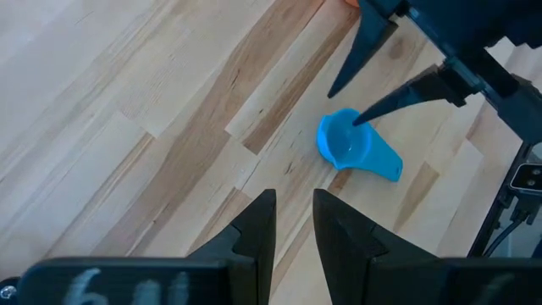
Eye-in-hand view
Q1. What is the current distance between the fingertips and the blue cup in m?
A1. 0.216 m

